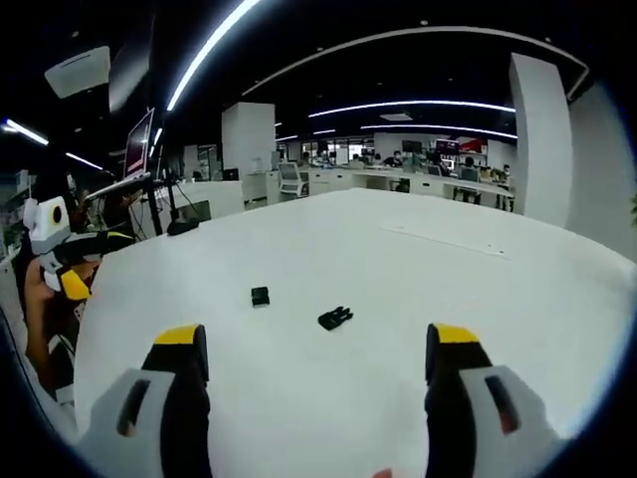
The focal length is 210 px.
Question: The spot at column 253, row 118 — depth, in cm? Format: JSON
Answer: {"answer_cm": 431.9}

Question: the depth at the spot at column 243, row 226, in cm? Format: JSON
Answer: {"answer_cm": 50.1}

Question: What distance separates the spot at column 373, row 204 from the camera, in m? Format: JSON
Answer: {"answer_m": 0.693}

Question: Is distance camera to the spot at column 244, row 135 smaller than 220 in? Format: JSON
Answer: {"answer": true}

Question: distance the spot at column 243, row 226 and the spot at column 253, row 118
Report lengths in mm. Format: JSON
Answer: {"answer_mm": 4988}

